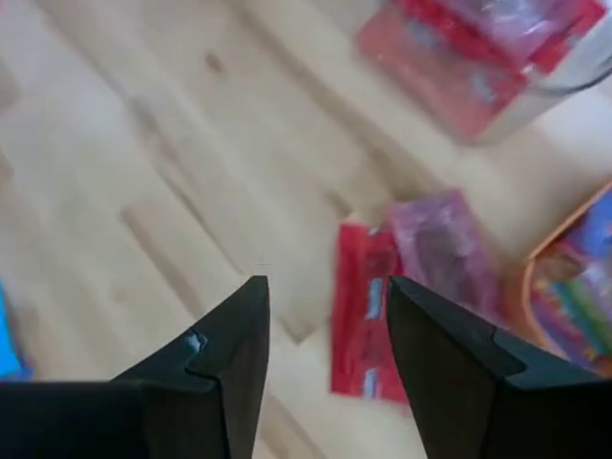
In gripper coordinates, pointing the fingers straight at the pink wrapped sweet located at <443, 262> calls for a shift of 0.082 m to the right and 0.060 m down.
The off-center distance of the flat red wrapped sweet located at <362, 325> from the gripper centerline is 0.030 m to the right.
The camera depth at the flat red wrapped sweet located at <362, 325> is 0.268 m.
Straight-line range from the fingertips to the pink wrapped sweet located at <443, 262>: 0.181 m.
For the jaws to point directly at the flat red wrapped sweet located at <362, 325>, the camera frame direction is down.
